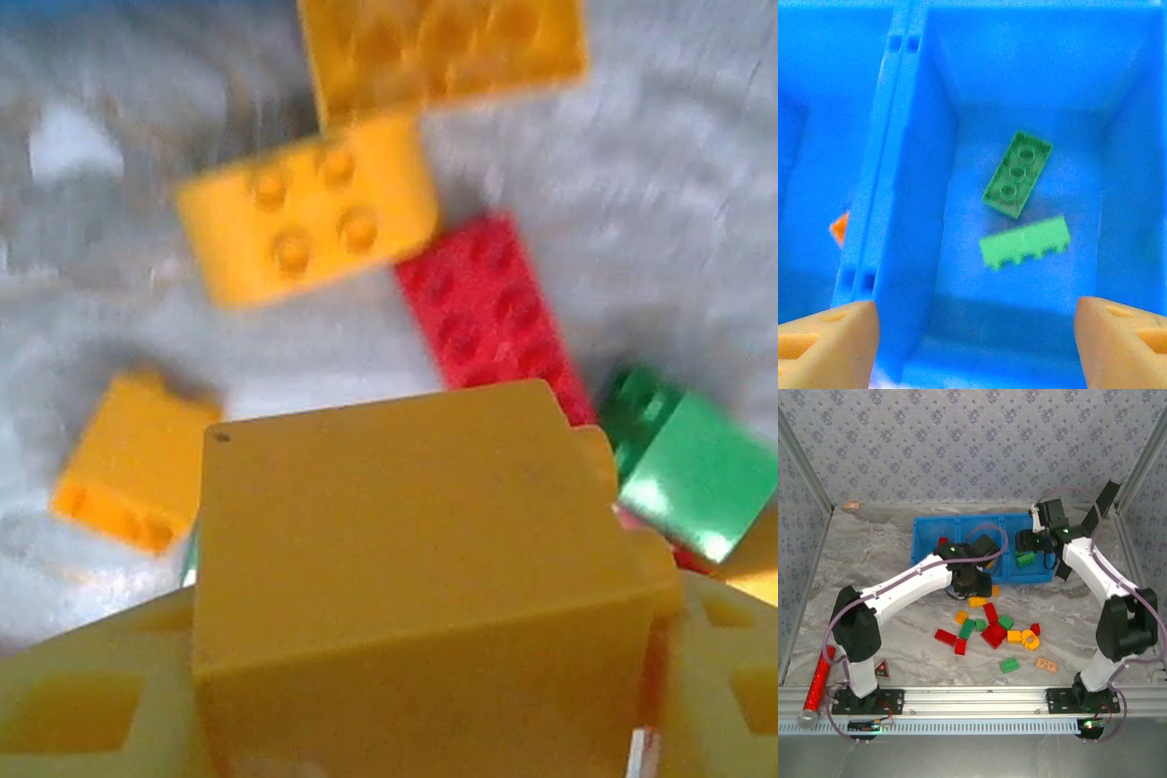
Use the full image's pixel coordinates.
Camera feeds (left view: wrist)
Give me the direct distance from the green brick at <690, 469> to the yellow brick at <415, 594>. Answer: 160 mm
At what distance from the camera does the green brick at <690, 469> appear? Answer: 215 mm
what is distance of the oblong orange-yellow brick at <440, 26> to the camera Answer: 193 mm
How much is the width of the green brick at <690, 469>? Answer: 34 mm
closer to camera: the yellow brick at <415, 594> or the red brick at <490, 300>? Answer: The yellow brick
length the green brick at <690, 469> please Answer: 49 mm
